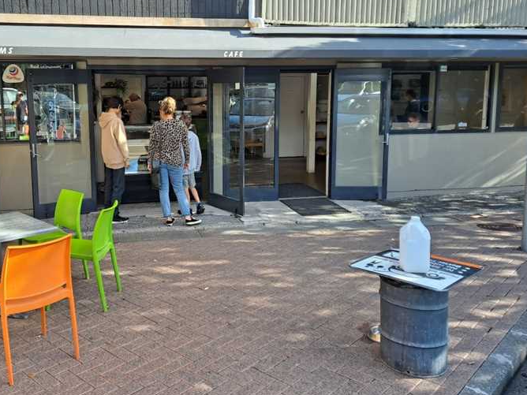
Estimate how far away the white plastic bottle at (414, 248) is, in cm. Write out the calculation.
Edge pixels: (414, 215), (414, 273)
Real size ≈ 38.4 cm
Size in pixels = 273 - 215 = 58 px
Focal length ≈ 490 px
Distance from the camera = focal length · real size / size in pixels = 490 · 38.4 / 58 = 324.4 cm
